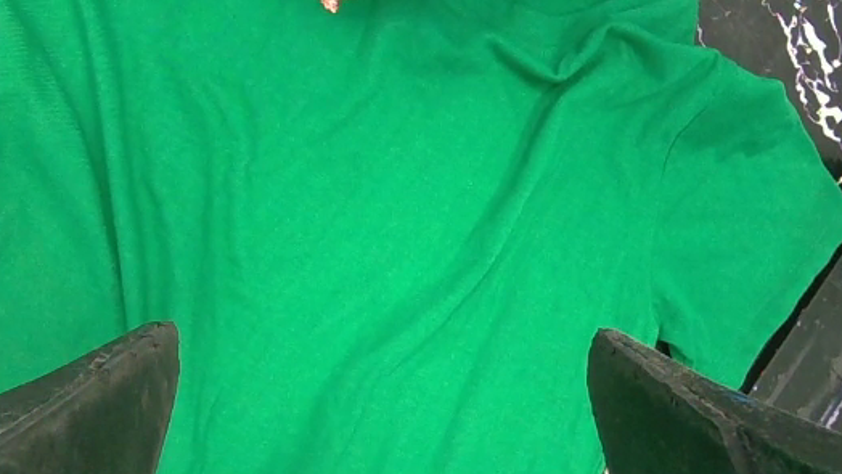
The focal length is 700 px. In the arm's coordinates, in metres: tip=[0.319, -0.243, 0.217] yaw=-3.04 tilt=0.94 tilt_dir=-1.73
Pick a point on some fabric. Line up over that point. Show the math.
Fabric: at (452, 174)
Spot straight below the gripper: (249, 302)
Gap right in the image ≈ 0.104 m
Gap up in the image ≈ 0.066 m
Image right, in the arm's axes = (cos(yaw), sin(yaw)) = (cos(-3.04), sin(-3.04)) = (-0.995, -0.101)
Image up, in the arm's axes = (-sin(yaw), cos(yaw)) = (0.101, -0.995)
Move = gap right × image right + gap up × image up = 0.104 × (-0.995, -0.101) + 0.066 × (0.101, -0.995) = (-0.097, -0.076) m
Target = tip + move = (0.319, -0.243) + (-0.097, -0.076) = (0.222, -0.319) m
Length of the move = √((-0.097)² + (-0.076)²) = 0.123 m
Lined up already (within 0.02 m)? 0.123 ≥ 0.02, so no
